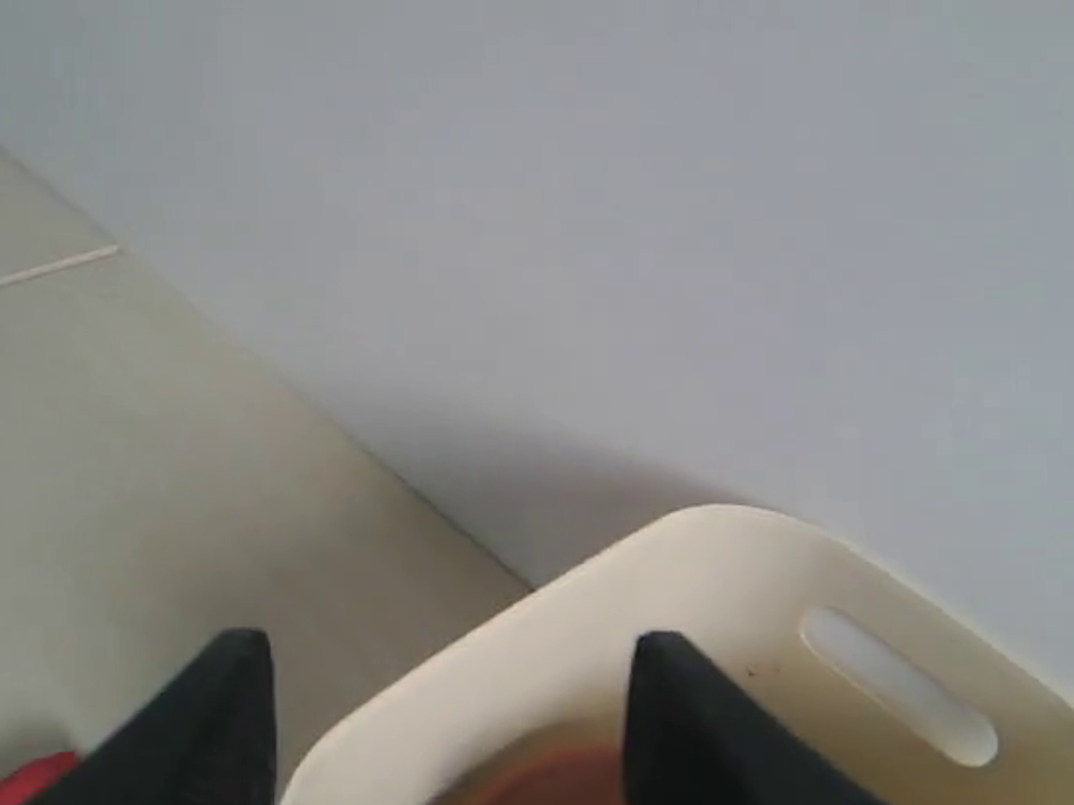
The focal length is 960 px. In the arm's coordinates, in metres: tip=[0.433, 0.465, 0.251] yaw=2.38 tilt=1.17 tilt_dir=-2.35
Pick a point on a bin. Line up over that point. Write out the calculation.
Bin: at (745, 568)
Spot straight below the gripper: below the image
Gap right in the image: about 0.129 m
Gap up in the image: about 0.174 m
Image right, in the arm's axes = (cos(yaw), sin(yaw)) = (cos(2.38), sin(2.38)) = (-0.724, 0.690)
Image up, in the arm's axes = (-sin(yaw), cos(yaw)) = (-0.690, -0.724)
Move = gap right * image right + gap up * image up = 0.129 * (-0.724, 0.690) + 0.174 * (-0.690, -0.724) = (-0.213, -0.037) m
New position = tip + move = (0.433, 0.465) + (-0.213, -0.037) = (0.220, 0.428) m
Distance to move = sqrt((-0.213)^2 + (-0.037)^2) = 0.216 m
Lined up before moving (within 0.02 m)? 0.216 >= 0.02, so no
